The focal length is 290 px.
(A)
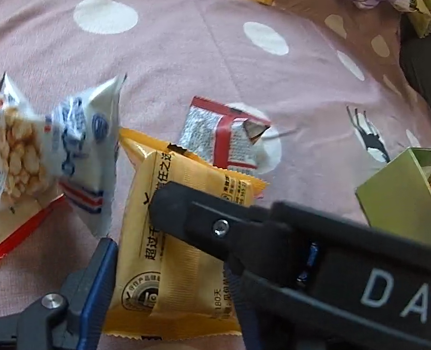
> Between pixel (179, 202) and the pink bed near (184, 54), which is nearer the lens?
pixel (179, 202)
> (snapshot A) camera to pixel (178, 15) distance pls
0.297 metres
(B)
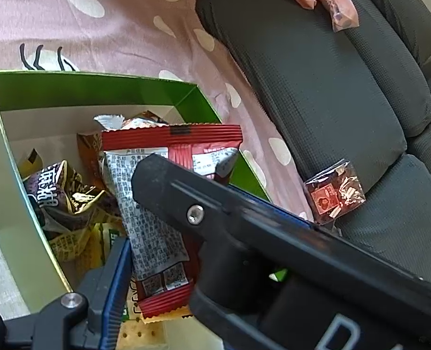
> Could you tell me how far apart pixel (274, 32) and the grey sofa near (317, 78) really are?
0.154 metres
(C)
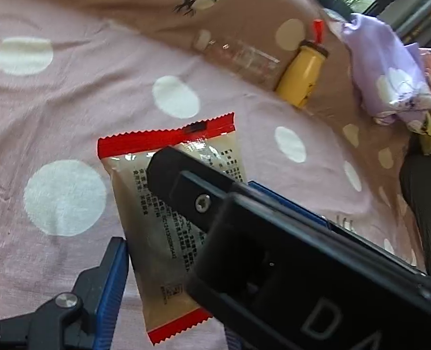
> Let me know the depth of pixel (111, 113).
0.282 metres
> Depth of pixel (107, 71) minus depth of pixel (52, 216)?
0.112 metres
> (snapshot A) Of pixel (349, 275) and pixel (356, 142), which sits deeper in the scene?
pixel (356, 142)
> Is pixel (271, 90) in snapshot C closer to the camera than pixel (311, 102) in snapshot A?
no
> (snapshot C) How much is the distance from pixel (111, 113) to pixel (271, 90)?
0.357 metres
